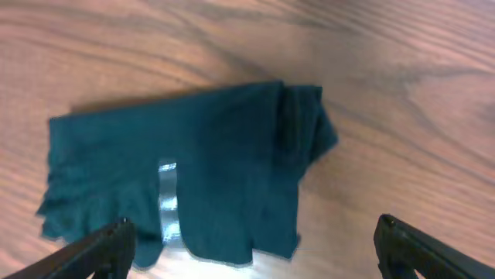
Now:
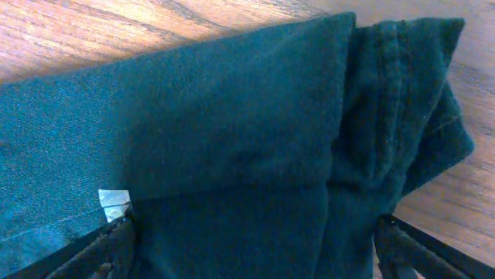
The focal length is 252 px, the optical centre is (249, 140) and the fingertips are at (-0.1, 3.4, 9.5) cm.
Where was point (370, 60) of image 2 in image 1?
[288, 103]
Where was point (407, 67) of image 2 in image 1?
[302, 106]
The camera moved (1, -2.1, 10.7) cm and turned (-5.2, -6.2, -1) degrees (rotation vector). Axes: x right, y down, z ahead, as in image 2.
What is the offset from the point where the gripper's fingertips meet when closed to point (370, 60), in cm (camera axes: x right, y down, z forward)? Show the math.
Same point in image 1: (288, 103)
Lens distortion: small
Without the rotation = (288, 103) rotated by (5.2, 6.2, 1) degrees = (318, 79)
Shift in x = 318 - 370 = -52 px
Pixels from centre = 318 - 249 = 69 px
Depth = (focal length × move right - pixels from centre × move ahead) / shift = (252 × 1 - 69 × 10.7) / (-52) = (252 - 738.3) / (-52) = -486.3 / (-52) = 9.4 cm
Right of the camera = (x - centre x) × depth / focal length = (370 - 249) × 9.4 / 252 = 4.5 cm
Down from the camera = (y - centre y) × depth / focal length = (60 - 140) × 9.4 / 252 = -3.0 cm
From the fingertips = (right, down, depth) - fingertips = (4.5, -3.0, 9.4) - (-0.1, 3.4, 9.5) = (4.6, -6.4, -0.1) cm
Between the fingers? no
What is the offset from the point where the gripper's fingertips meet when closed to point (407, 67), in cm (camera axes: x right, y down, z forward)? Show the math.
Same point in image 1: (302, 106)
Lens distortion: small
Without the rotation = (302, 106) rotated by (5.2, 6.2, 1) degrees = (333, 82)
Shift in x = 333 - 407 = -74 px
Pixels from centre = 333 - 249 = 84 px
Depth = (focal length × move right - pixels from centre × move ahead) / shift = (252 × 1 - 84 × 10.7) / (-74) = (252 - 898.8) / (-74) = -646.8 / (-74) = 8.7 cm
Right of the camera = (x - centre x) × depth / focal length = (407 - 249) × 8.7 / 252 = 5.5 cm
Down from the camera = (y - centre y) × depth / focal length = (67 - 140) × 8.7 / 252 = -2.5 cm
From the fingertips = (right, down, depth) - fingertips = (5.5, -2.5, 8.7) - (-0.1, 3.4, 9.5) = (5.6, -5.9, -0.8) cm
Between the fingers? no
